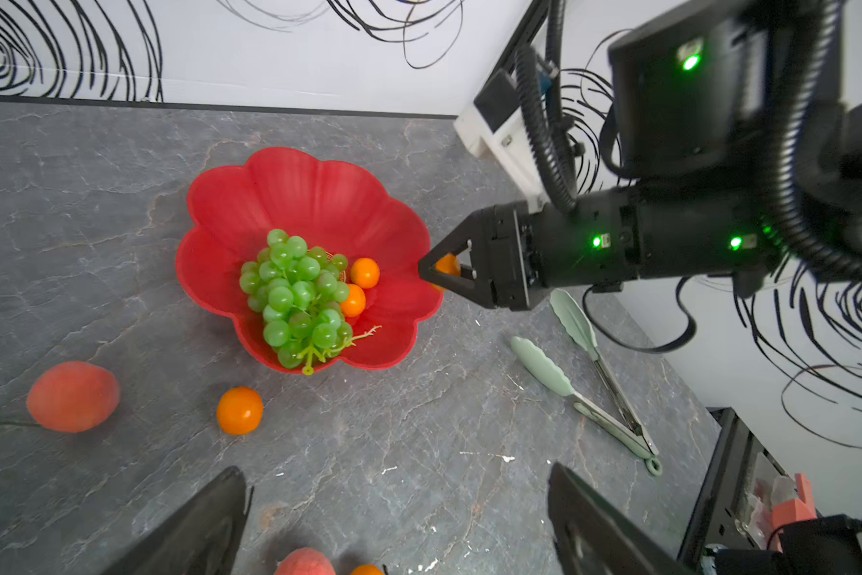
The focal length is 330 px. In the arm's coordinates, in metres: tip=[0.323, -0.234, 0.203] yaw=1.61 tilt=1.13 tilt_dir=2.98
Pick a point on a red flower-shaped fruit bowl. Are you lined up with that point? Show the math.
Red flower-shaped fruit bowl: at (325, 200)
Where the gripper would land if lowered vertically: (292, 522)
Gap right in the image ≈ -0.018 m (measured parallel to the ground, though from here the point appears right of the landing spot)
Gap up in the image ≈ 0.304 m
Image right, in the arm's axes = (cos(yaw), sin(yaw)) = (cos(1.61), sin(1.61)) = (-0.039, 0.999)
Image up, in the arm's axes = (-sin(yaw), cos(yaw)) = (-0.999, -0.039)
Move = gap right × image right + gap up × image up = -0.018 × (-0.039, 0.999) + 0.304 × (-0.999, -0.039) = (-0.303, -0.030) m
New position = tip + move = (0.323, -0.234) + (-0.303, -0.030) = (0.020, -0.264) m
Distance to move = √((-0.303)² + (-0.030)²) = 0.304 m
Lined up (within 0.02 m)? 0.304 ≥ 0.02, so no
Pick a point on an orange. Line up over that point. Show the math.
Orange: at (242, 402)
Where the gripper would land if lowered vertically: (292, 522)
Gap right in the image ≈ -0.053 m
Gap up in the image ≈ 0.068 m
Image right, in the arm's axes = (cos(yaw), sin(yaw)) = (cos(1.61), sin(1.61)) = (-0.039, 0.999)
Image up, in the arm's axes = (-sin(yaw), cos(yaw)) = (-0.999, -0.039)
Move = gap right × image right + gap up × image up = -0.053 × (-0.039, 0.999) + 0.068 × (-0.999, -0.039) = (-0.066, -0.056) m
New position = tip + move = (0.323, -0.234) + (-0.066, -0.056) = (0.257, -0.290) m
Distance to move = √((-0.066)² + (-0.056)²) = 0.087 m
Lined up to begin with (within 0.02 m)? 0.087 ≥ 0.02, so no
